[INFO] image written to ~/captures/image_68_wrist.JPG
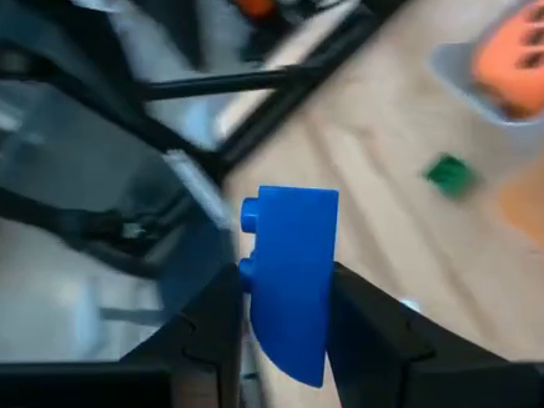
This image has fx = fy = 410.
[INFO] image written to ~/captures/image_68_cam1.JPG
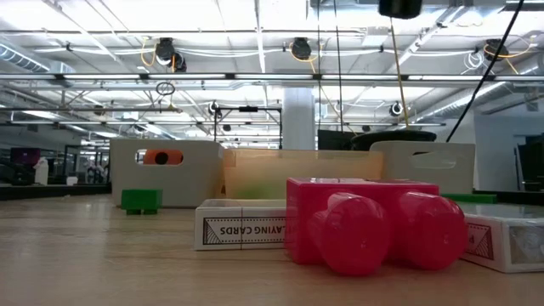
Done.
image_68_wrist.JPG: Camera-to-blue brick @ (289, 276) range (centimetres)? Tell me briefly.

Maybe 10 centimeters.

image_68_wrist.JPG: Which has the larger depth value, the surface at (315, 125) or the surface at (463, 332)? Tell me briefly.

It's the surface at (315, 125).

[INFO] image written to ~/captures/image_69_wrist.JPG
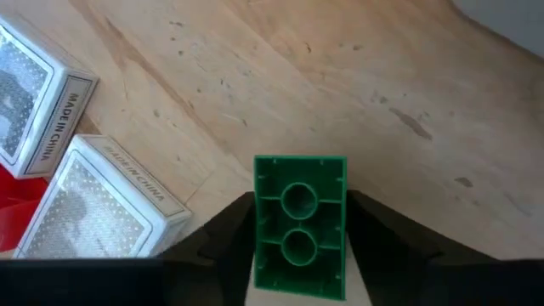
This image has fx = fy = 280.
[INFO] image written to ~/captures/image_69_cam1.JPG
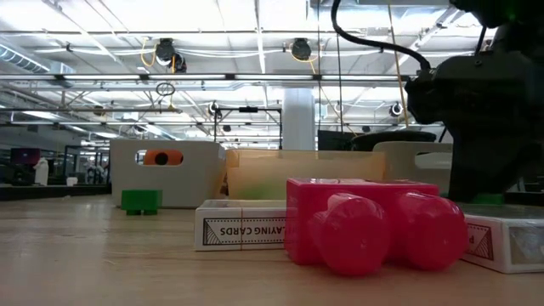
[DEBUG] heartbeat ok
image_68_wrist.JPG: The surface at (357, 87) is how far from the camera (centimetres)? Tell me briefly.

I'd estimate 55 centimeters.

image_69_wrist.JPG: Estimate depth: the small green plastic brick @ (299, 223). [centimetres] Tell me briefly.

10 centimeters, roughly.

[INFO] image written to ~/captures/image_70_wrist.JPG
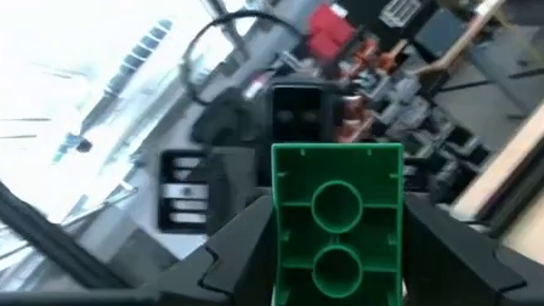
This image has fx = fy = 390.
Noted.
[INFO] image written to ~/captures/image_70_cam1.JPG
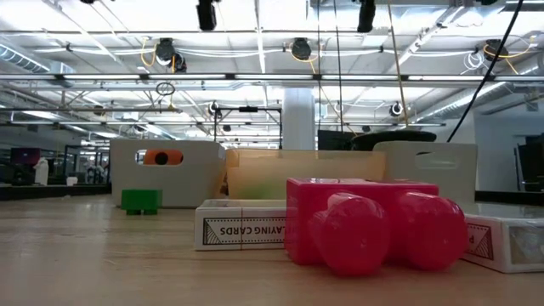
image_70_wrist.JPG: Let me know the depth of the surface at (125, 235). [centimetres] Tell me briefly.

Estimated at 481 centimeters.

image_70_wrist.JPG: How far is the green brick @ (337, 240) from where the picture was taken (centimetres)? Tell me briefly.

Depth: 10 centimeters.

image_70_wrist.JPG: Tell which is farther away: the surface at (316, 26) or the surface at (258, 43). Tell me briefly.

The farther one is the surface at (258, 43).

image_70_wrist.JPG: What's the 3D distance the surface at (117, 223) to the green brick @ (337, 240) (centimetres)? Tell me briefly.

That's roughly 518 centimeters.

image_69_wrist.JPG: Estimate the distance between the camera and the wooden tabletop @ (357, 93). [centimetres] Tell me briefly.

Maybe 11 centimeters.

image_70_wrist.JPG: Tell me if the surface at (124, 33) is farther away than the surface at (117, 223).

No

